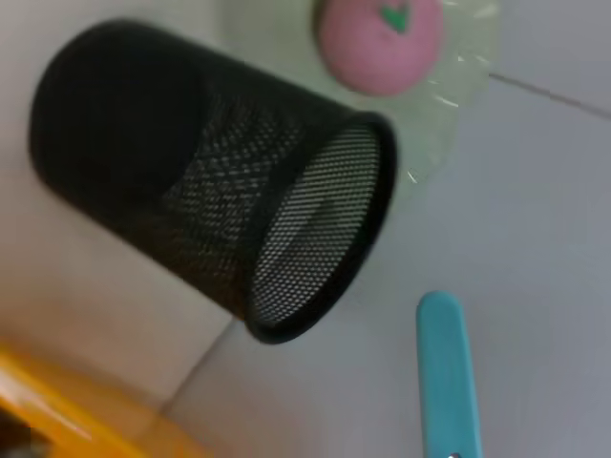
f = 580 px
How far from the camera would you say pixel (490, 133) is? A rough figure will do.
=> 43 cm
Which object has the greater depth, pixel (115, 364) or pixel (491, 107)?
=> Pixel (491, 107)
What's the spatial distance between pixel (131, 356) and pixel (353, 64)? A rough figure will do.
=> 19 cm
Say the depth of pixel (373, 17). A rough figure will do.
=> 28 cm
